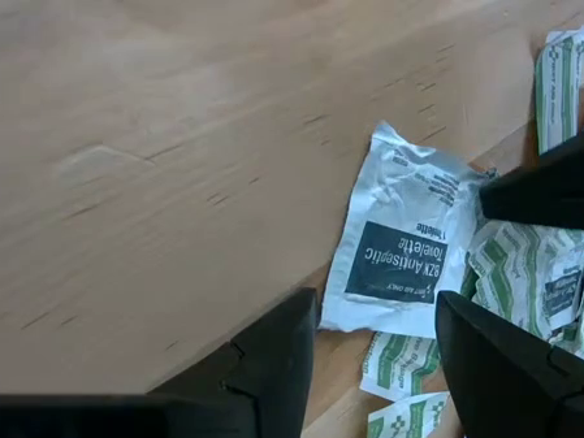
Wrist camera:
Toward the white printed paper packet seen at (x=414, y=207), the small white packet seen at (x=402, y=359) must move in the image in this vertical direction: up.
Looking at the white printed paper packet seen at (x=414, y=207), you'd find the gripper off to the left in this shot.
To reach the horizontal middle of the picture, the small white packet seen at (x=402, y=359) must slide left.
